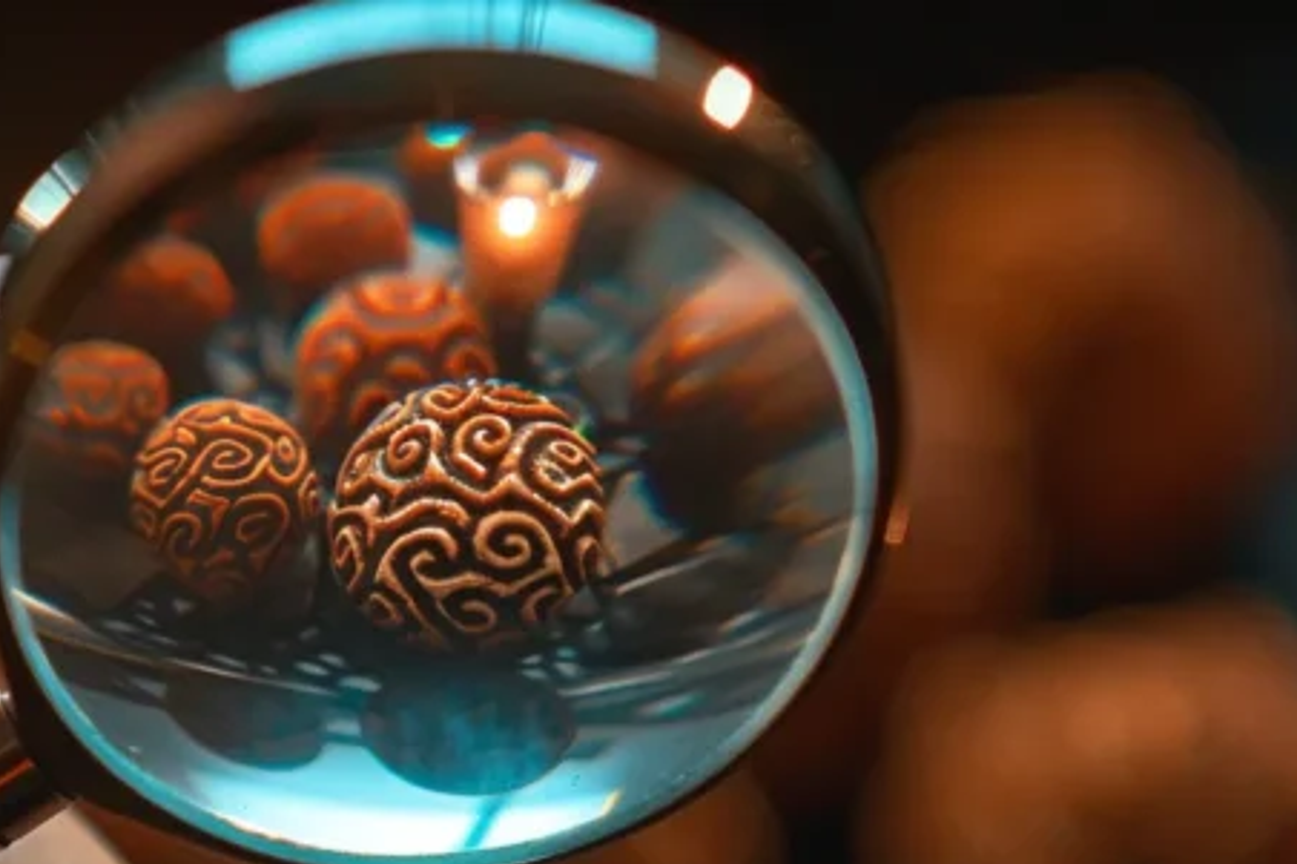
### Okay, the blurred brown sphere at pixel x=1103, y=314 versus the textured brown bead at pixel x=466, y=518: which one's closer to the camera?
The textured brown bead.

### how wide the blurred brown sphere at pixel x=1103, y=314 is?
I'd estimate 4.9 centimeters.

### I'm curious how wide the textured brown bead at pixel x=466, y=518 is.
About 2.0 centimeters, judging by the image.

